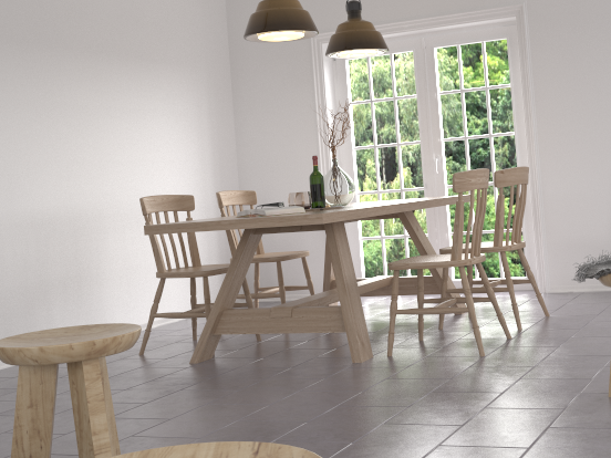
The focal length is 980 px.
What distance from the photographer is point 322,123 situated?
7.68m

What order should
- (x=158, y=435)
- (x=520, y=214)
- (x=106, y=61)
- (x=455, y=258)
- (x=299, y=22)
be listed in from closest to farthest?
(x=158, y=435) → (x=455, y=258) → (x=299, y=22) → (x=520, y=214) → (x=106, y=61)

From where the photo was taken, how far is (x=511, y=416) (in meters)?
3.50

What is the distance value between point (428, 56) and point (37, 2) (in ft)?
9.52

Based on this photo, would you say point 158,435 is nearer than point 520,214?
Yes

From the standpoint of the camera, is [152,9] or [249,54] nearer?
[152,9]

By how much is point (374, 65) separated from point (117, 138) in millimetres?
2135

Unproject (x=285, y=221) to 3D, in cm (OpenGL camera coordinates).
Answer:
(-9, 4, -465)

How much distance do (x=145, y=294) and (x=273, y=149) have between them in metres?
1.67

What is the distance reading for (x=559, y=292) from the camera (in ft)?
22.6

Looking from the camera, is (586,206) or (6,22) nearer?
(6,22)

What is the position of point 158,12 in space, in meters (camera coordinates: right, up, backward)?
(-1.06, 1.58, -7.17)

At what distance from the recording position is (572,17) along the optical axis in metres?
6.69

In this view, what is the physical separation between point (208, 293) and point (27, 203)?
127 centimetres

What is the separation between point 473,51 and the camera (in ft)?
23.8

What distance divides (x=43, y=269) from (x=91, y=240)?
0.46 meters

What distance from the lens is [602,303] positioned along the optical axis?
6123 millimetres

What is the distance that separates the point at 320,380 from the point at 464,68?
3.56m

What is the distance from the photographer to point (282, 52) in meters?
7.77

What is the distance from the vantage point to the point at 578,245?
268 inches

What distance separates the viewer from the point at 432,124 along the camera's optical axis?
24.4 ft

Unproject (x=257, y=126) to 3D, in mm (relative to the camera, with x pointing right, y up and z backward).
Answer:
(-385, 825, -7925)

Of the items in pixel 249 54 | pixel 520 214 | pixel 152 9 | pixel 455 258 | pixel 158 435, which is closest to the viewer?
pixel 158 435
